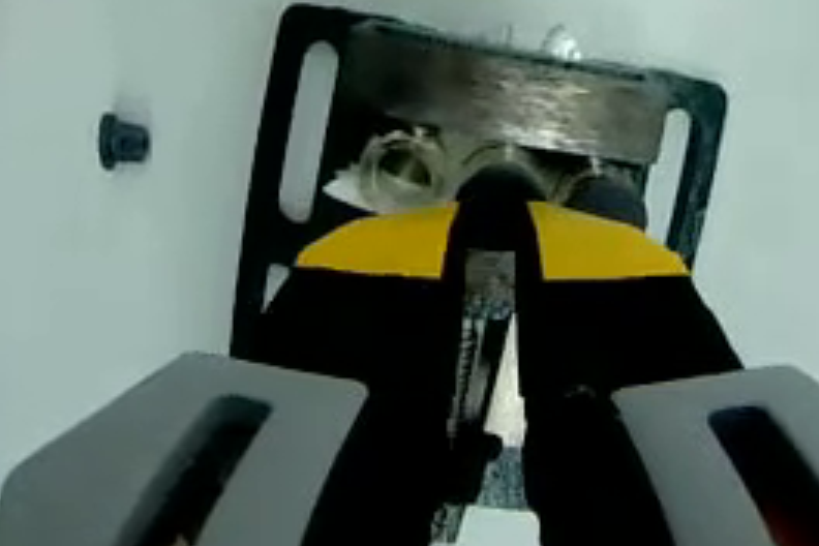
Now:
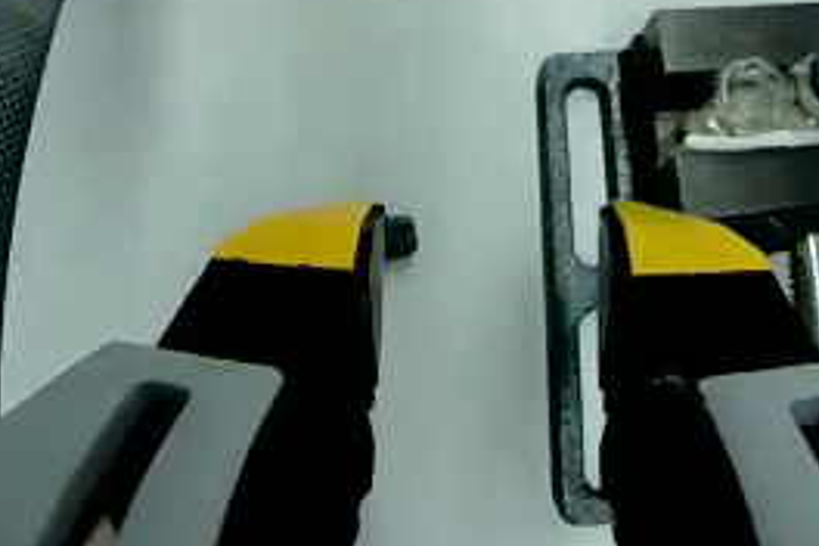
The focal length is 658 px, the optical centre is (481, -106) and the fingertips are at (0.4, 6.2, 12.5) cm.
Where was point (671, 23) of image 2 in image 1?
[368, 49]
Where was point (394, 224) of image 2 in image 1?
[126, 133]
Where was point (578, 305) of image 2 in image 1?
[267, 249]
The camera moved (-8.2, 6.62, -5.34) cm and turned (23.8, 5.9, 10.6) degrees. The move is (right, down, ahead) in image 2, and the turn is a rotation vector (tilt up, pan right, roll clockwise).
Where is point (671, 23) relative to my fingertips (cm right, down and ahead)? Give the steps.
Match in image 1: (368, 49)
Lens distortion: small
Without the rotation = (368, 49) rotated by (-23.8, -5.9, -10.6) degrees = (330, 431)
Parallax in y = 431 - 23 = 408 px
Pixels from centre = 431 - (-106) = 537 px
Depth = (focal length × move down - pixels from centre × move ahead) / parallax = (658 × 6.62 - 537 × (-5.34)) / 408 = (4355.96 - (-2867.58)) / 408 = 7223.54 / 408 = 17.7 cm
Right of the camera ≈ 5.3 cm
Down from the camera ≈ 3.6 cm
From the fingertips = (right, down, depth) - fingertips = (5.3, 3.6, 17.7) - (0.4, 6.2, 12.5) = (4.9, -2.6, 5.2) cm
Between the fingers? no
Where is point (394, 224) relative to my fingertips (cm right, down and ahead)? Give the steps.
Match in image 1: (126, 133)
Lens distortion: too large to triangulate
Depth by eye ≈ 17.1 cm
Right of the camera ≈ -2.5 cm
Down from the camera ≈ 9.5 cm
From the fingertips = (right, down, depth) - fingertips = (-2.5, 9.5, 17.1) - (0.4, 6.2, 12.5) = (-2.9, 3.3, 4.6) cm
Between the fingers? no
